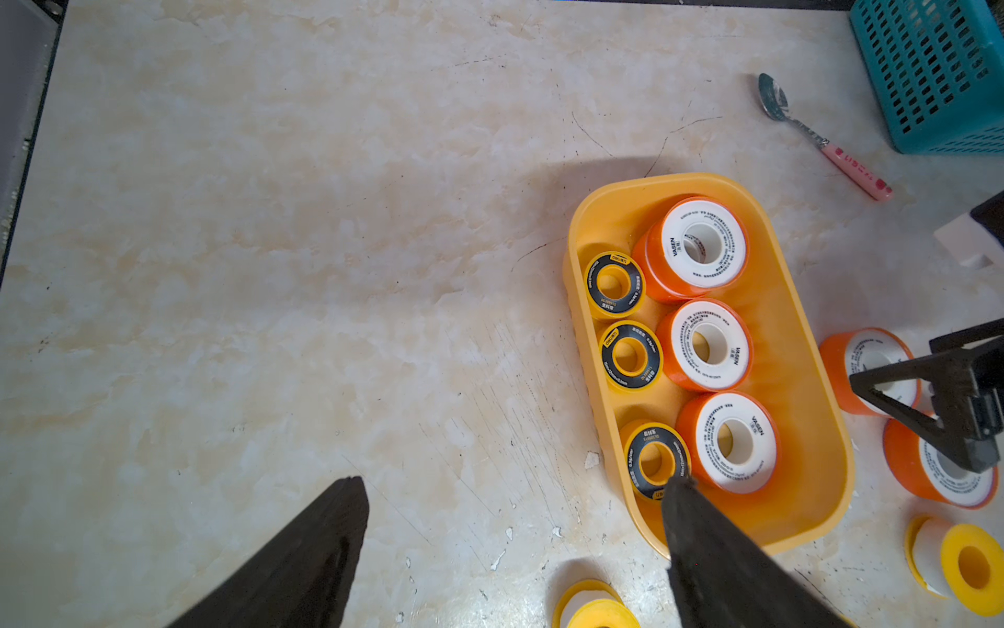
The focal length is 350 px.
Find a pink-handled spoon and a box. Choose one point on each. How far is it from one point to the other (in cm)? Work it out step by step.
Pink-handled spoon: pixel (816, 135), depth ≈ 36.1 cm
Box: pixel (804, 347), depth ≈ 24.8 cm
Offset across the image ≈ 22.0 cm
Depth offset = 36.1 − 24.8 = 11.3 cm
Straight-line distance = √(offset across the image² + depth offset²) = √(22.0² + 11.3²) = 24.7 cm
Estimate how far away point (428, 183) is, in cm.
31.4
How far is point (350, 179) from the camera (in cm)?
30.8
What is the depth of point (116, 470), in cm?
24.3
